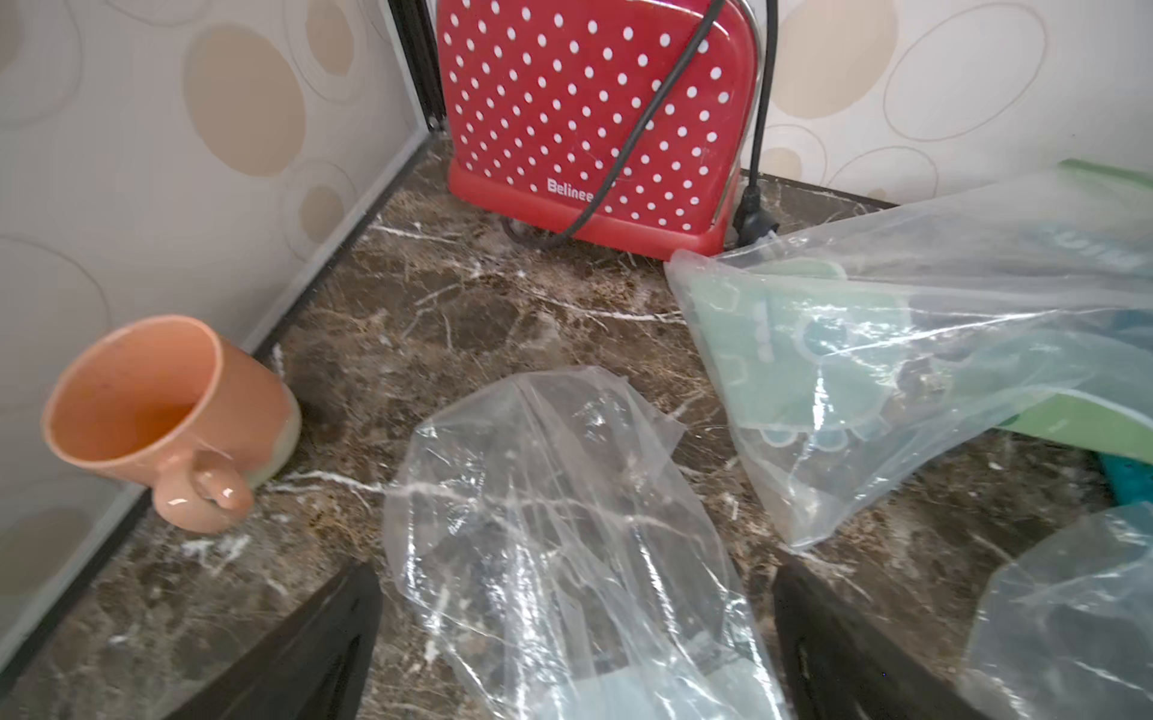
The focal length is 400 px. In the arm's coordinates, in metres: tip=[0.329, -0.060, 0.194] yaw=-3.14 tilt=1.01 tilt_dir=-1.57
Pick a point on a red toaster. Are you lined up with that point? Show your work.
Red toaster: at (554, 73)
Going straight down, the gripper lands at: (570, 608)
Gap right in the image: about -0.012 m
Gap up in the image: about 0.310 m
Image right, in the arm's axes = (cos(yaw), sin(yaw)) = (cos(-3.14), sin(-3.14)) = (-1.000, -0.002)
Image up, in the arm's axes = (-sin(yaw), cos(yaw)) = (0.002, -1.000)
Move = gap right * image right + gap up * image up = -0.012 * (-1.000, -0.002) + 0.310 * (0.002, -1.000) = (0.013, -0.310) m
Target = tip + move = (0.329, -0.060) + (0.013, -0.310) = (0.342, -0.370) m
Distance to move = sqrt(0.013^2 + (-0.310)^2) = 0.310 m
Lined up (within 0.02 m)? 0.310 >= 0.02, so no
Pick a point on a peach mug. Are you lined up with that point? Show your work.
Peach mug: at (150, 388)
Going straight down, the gripper lands at: (570, 608)
Gap right in the image: about -0.275 m
Gap up in the image: about 0.116 m
Image right, in the arm's axes = (cos(yaw), sin(yaw)) = (cos(-3.14), sin(-3.14)) = (-1.000, -0.002)
Image up, in the arm's axes = (-sin(yaw), cos(yaw)) = (0.002, -1.000)
Move = gap right * image right + gap up * image up = -0.275 * (-1.000, -0.002) + 0.116 * (0.002, -1.000) = (0.275, -0.115) m
Target = tip + move = (0.329, -0.060) + (0.275, -0.115) = (0.604, -0.175) m
Distance to move = sqrt(0.275^2 + (-0.115)^2) = 0.298 m
Lined up (within 0.02 m)? 0.298 >= 0.02, so no
